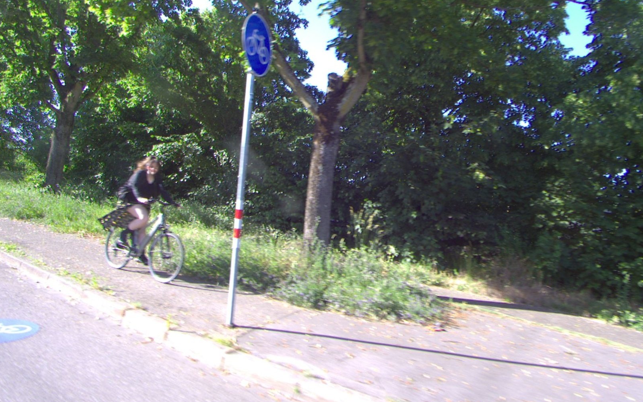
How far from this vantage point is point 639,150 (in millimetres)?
7987

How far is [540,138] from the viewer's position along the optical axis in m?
9.38

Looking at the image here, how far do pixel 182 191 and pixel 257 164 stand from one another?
18.8ft

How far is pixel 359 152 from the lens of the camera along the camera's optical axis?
1170cm

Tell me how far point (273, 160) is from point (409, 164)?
442cm

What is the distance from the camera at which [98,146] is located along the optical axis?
1932 centimetres

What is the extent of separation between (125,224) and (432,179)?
6.88 meters

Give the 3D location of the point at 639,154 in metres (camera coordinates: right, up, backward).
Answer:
(6.75, 0.96, -8.14)

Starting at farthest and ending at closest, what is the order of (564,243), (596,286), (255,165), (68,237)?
(255,165) → (564,243) → (68,237) → (596,286)

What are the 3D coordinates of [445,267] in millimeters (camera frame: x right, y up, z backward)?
(3066, -1567, -9585)

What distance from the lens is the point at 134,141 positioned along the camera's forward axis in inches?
721

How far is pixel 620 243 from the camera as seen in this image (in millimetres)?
7910

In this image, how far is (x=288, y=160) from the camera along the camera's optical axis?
11.9m

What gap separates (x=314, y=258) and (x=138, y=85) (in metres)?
14.6

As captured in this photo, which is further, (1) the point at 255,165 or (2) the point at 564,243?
(1) the point at 255,165

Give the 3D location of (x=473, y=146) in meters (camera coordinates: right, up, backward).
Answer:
(4.46, 1.53, -11.40)

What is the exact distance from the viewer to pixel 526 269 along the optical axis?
8.59m

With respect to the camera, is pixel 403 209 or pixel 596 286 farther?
pixel 403 209

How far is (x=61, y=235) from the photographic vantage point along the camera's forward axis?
886 centimetres

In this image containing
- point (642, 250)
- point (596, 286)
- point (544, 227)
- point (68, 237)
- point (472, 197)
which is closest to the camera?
point (642, 250)

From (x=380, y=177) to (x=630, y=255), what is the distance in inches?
236

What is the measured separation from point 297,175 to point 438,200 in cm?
492
